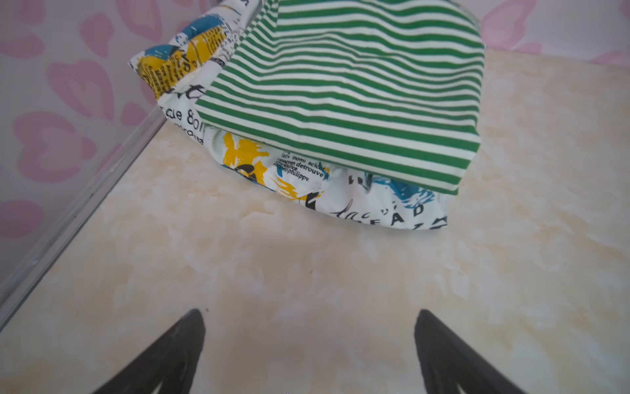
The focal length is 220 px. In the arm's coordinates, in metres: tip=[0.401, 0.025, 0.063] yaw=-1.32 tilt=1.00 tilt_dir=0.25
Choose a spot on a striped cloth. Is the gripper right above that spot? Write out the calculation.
Striped cloth: pixel (346, 82)
Going straight down, the gripper lands at: (307, 327)
Gap right in the image: about 0.034 m
Gap up in the image: about 0.156 m
Image right, in the arm's axes = (cos(yaw), sin(yaw)) = (cos(-1.32), sin(-1.32)) = (0.248, -0.969)
Image up, in the arm's axes = (-sin(yaw), cos(yaw)) = (0.969, 0.248)
Move = gap right * image right + gap up * image up = 0.034 * (0.248, -0.969) + 0.156 * (0.969, 0.248) = (0.160, 0.006) m
New position = tip + move = (0.401, 0.025) + (0.160, 0.006) = (0.561, 0.031) m
Length of the move = sqrt(0.160^2 + 0.006^2) = 0.160 m
Lined up (within 0.02 m)? 0.160 >= 0.02, so no
